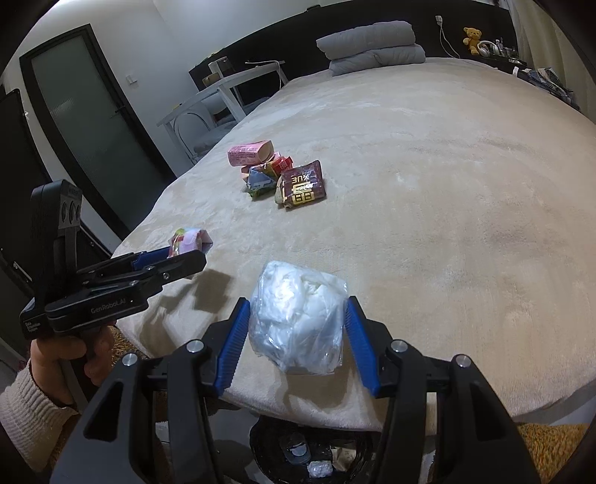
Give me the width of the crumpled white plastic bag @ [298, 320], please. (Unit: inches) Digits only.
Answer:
1.7
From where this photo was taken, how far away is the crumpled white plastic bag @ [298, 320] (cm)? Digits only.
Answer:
9.2
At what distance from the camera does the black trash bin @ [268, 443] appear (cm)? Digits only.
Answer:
36.8
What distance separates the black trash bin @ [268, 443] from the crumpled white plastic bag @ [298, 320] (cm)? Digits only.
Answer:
49.5
